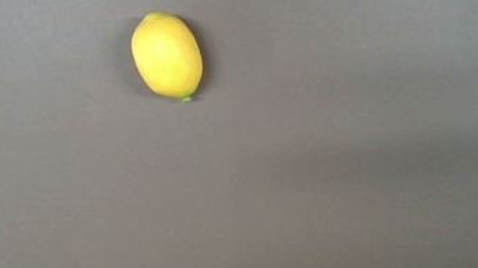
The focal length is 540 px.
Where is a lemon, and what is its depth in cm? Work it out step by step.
Pixel: (162, 43)
Edge pixels: (167, 14), (167, 95)
Apparent size = 95 − 14 = 81 px
Physical size ≈ 7.8 cm
Depth = focal length × physical size ÷ apparent size = 540 × 7.8 ÷ 81 = 52.0 cm
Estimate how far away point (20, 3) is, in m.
0.564
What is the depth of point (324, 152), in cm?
57.4
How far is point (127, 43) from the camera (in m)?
0.566
